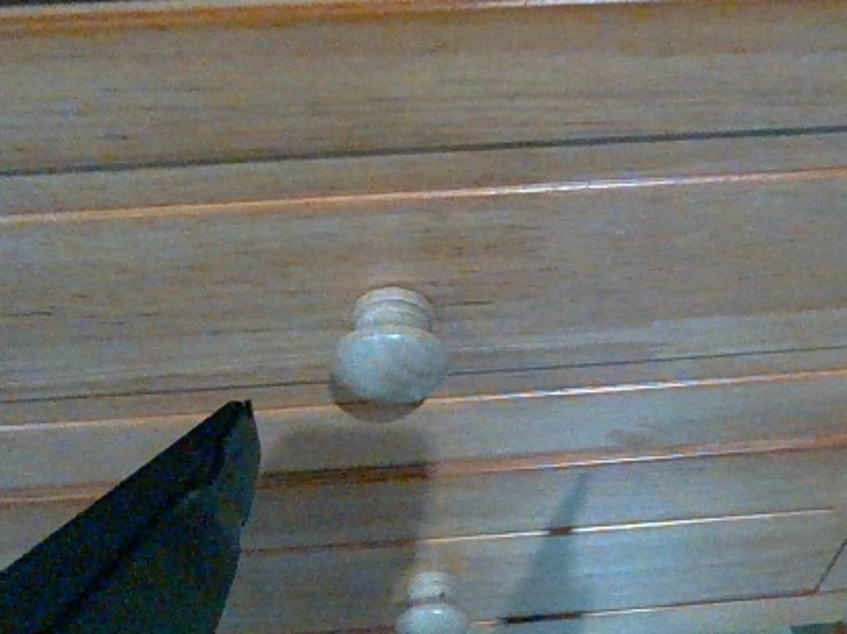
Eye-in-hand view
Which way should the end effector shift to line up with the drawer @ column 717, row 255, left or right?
Right.
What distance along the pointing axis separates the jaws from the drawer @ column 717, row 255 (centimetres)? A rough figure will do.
7 cm.
